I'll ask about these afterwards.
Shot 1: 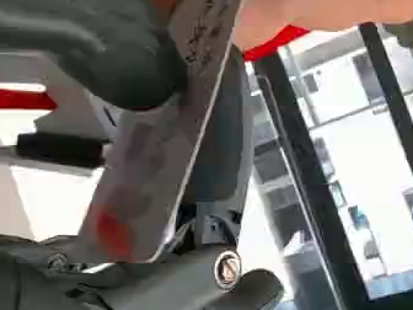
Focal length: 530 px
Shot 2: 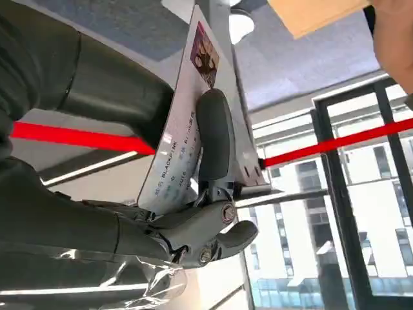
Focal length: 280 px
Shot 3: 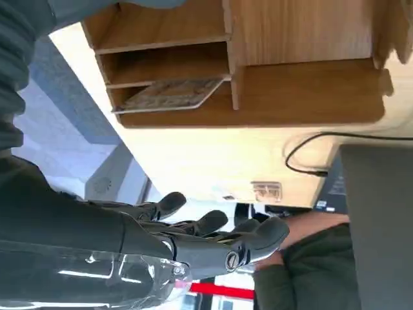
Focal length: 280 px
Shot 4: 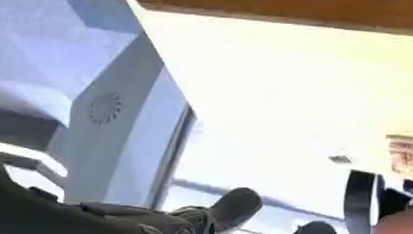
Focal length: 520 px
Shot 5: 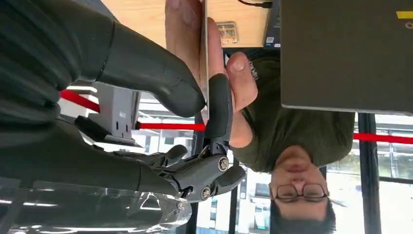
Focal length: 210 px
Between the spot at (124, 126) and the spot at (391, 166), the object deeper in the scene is the spot at (391, 166).
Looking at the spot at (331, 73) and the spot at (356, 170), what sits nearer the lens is the spot at (331, 73).
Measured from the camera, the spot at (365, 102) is 22 centimetres away.
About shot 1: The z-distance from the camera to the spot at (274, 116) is 322 centimetres.
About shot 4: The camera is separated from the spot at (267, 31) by 43 centimetres.
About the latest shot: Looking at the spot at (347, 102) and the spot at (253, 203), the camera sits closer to the spot at (347, 102).
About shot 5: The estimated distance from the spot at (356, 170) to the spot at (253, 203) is 143 centimetres.
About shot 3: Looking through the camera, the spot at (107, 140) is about 192 centimetres away.
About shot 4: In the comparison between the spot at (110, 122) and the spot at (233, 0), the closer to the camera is the spot at (233, 0).
